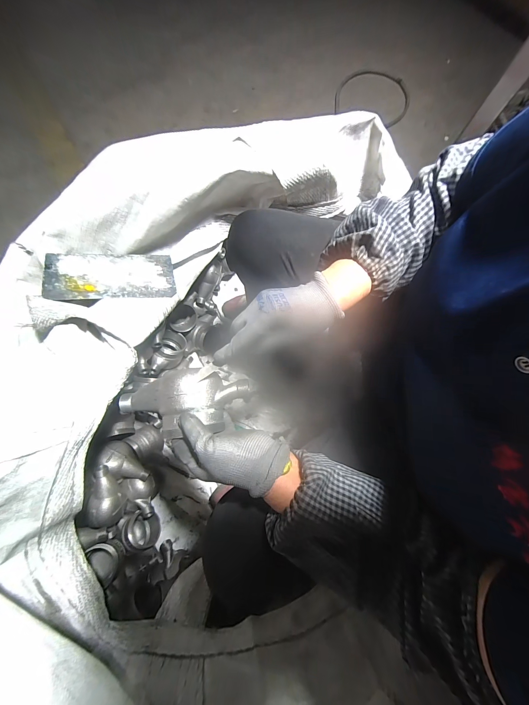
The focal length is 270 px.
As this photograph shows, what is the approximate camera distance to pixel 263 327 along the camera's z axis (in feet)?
0.910

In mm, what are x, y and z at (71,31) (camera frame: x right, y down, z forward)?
(-828, -1379, 1153)

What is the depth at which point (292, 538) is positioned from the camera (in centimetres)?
24.5

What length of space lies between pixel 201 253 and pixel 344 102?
1.055 m

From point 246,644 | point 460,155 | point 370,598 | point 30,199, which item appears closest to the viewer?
point 370,598

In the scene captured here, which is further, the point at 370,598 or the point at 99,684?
the point at 99,684

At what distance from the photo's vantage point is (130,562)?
0.577 metres

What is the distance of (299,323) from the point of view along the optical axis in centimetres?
28.2

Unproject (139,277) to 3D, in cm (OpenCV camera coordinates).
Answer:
(-26.0, -15.6, 55.8)

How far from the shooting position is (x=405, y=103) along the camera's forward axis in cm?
108.5

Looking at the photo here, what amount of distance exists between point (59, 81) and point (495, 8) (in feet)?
5.418

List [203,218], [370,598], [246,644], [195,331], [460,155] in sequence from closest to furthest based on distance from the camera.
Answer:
[370,598] < [460,155] < [246,644] < [203,218] < [195,331]

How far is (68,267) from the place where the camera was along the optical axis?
0.522 meters

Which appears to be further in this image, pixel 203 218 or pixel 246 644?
pixel 203 218

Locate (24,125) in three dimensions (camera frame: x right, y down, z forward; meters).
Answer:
(-0.919, -0.868, 1.027)

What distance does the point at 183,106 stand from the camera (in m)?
1.031

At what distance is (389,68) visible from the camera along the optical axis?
1.059m

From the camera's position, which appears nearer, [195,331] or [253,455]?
[253,455]

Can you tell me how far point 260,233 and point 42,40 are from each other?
1.516 metres

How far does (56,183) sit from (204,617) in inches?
53.92

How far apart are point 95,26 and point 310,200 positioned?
1411 millimetres

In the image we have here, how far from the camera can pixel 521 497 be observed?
0.152 meters

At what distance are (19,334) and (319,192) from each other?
68.7 cm
